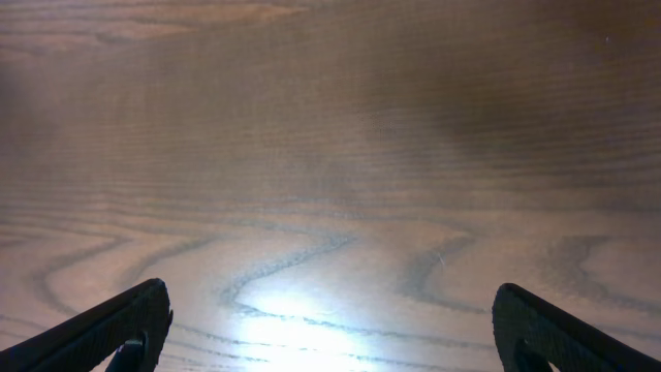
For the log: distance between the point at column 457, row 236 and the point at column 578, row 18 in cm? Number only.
16
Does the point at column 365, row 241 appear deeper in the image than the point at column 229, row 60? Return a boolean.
false
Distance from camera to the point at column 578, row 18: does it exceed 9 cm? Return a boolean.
true
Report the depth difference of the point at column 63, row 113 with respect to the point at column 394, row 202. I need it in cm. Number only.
8
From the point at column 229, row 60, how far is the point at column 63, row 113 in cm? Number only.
18
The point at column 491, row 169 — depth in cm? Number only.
22
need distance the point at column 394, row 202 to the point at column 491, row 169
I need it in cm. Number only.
7
